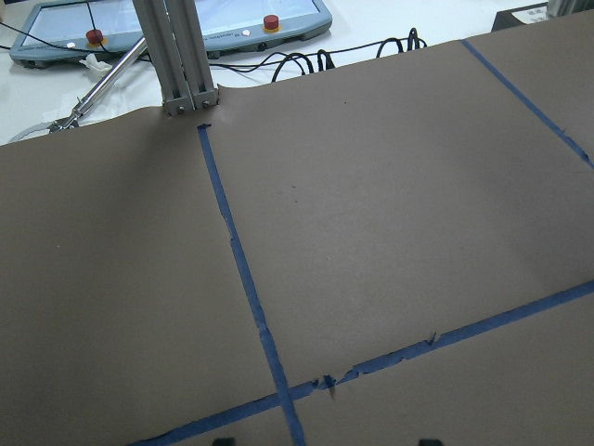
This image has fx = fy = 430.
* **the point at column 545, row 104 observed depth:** 537 millimeters
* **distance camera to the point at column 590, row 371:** 338 millimeters
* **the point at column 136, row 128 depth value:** 543 millimeters
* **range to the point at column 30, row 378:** 355 millimeters
